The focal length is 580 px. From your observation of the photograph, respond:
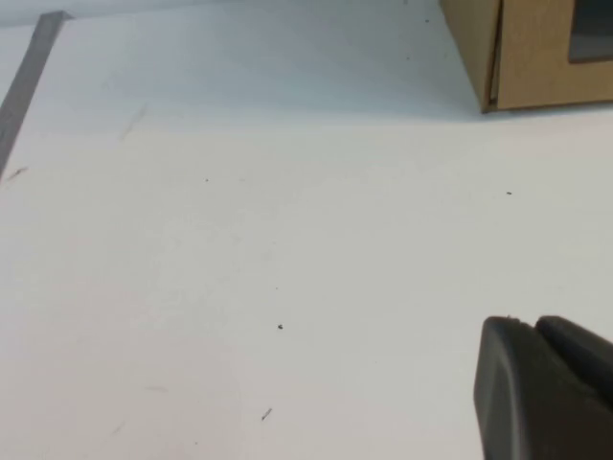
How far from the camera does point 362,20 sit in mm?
602

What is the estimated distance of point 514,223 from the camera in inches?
13.60

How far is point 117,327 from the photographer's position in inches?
12.84

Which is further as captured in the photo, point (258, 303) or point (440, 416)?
point (258, 303)

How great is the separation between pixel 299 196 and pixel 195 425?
17.1cm

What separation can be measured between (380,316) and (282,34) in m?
0.390

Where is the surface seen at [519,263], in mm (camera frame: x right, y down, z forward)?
(121, 14, 324)

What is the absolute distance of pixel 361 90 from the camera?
19.37 inches

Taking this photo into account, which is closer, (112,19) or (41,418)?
(41,418)

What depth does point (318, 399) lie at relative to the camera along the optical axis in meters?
0.278

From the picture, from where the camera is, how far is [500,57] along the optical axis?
1.335ft

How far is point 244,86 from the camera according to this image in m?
0.522

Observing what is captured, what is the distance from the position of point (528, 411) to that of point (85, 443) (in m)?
0.246

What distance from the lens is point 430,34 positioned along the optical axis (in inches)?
21.91

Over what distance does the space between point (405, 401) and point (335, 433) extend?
0.036 meters

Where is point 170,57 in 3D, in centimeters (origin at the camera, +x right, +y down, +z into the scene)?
(-13.0, -18.2, 58.8)

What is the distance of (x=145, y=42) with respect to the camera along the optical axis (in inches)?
24.56

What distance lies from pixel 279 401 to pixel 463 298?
4.40 inches

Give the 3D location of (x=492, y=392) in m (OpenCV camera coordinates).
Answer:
(0.035, 0.028, 0.106)

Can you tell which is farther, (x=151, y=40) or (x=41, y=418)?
(x=151, y=40)

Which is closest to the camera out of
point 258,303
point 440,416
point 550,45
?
point 440,416

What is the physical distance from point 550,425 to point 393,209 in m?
0.295

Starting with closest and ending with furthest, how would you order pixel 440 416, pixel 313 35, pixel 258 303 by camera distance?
pixel 440 416
pixel 258 303
pixel 313 35
